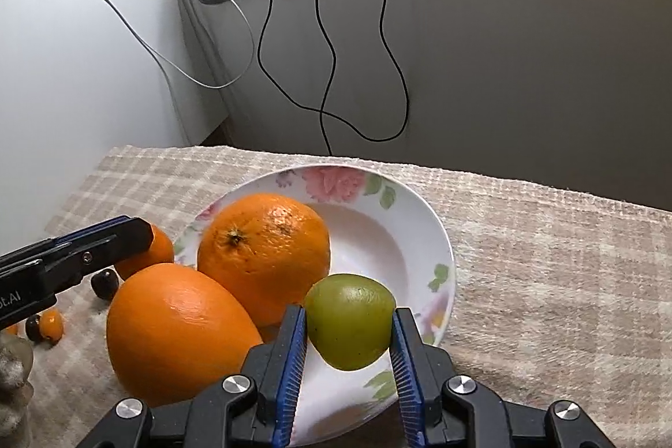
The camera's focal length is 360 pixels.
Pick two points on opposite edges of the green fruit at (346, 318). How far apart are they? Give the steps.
Physical size ≈ 3.3 cm
Endpoints: (340, 369), (353, 274)
Apparent size = √((353 - 340)² + (369 - 274)²) = 96 px
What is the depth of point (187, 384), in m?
0.105
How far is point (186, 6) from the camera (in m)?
0.518
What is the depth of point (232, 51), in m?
0.568
